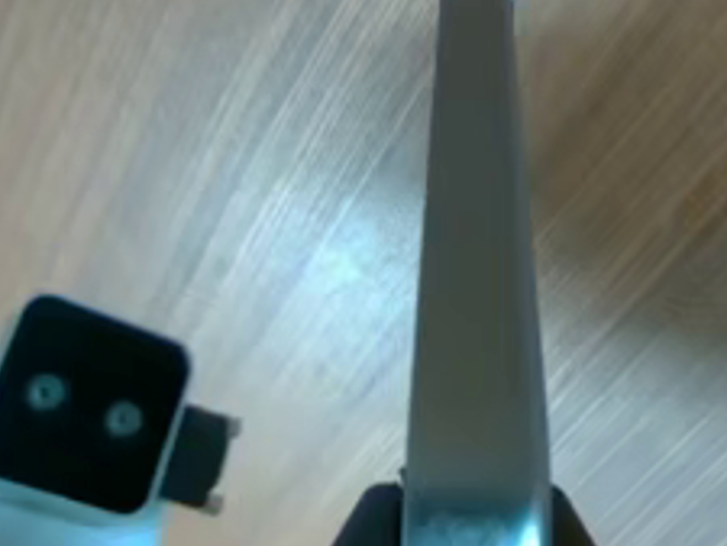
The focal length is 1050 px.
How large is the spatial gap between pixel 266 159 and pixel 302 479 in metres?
0.146

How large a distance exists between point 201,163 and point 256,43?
62 millimetres

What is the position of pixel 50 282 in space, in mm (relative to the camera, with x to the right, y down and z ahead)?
(-151, 3, 531)

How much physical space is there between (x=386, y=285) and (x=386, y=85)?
0.081 m

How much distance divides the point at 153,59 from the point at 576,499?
250mm

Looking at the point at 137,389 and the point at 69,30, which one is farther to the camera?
the point at 69,30

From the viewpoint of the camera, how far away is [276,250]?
44.6 centimetres

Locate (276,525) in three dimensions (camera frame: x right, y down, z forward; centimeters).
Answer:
(-3.8, 11.3, 50.0)

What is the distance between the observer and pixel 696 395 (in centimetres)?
36.5

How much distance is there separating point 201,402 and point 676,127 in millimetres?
262

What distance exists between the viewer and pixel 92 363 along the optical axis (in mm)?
252

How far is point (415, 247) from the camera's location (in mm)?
408

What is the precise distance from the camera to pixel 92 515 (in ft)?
0.797

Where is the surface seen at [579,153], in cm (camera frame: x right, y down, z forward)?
(7.6, -4.2, 35.9)

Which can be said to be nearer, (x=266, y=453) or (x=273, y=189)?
(x=273, y=189)

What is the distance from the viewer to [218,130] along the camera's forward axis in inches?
17.44

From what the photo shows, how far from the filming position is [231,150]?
0.442 meters

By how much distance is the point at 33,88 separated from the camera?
0.493 m

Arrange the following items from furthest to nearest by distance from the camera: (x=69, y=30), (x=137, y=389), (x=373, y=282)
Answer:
(x=69, y=30) > (x=373, y=282) > (x=137, y=389)

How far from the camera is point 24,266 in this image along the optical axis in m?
0.537

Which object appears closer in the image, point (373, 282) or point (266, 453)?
point (373, 282)

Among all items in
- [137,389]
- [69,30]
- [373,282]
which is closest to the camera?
[137,389]

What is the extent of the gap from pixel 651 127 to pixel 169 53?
0.686 ft
